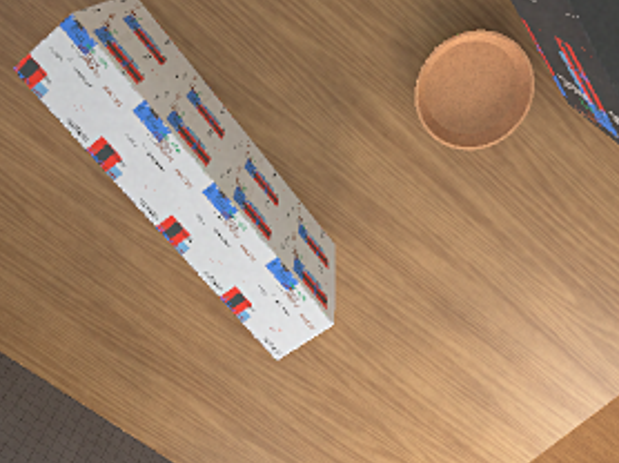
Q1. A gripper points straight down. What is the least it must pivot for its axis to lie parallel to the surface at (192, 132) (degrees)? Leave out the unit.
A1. 0

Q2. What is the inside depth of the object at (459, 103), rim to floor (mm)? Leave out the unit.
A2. 11

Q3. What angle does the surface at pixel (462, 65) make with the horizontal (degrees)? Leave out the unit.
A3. 0

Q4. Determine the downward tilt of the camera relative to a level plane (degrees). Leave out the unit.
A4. 67

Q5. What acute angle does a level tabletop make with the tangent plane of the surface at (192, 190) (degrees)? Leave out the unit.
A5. 0

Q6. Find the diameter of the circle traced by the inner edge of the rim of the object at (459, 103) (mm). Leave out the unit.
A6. 69

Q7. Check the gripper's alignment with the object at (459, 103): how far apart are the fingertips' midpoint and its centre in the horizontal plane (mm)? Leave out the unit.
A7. 101

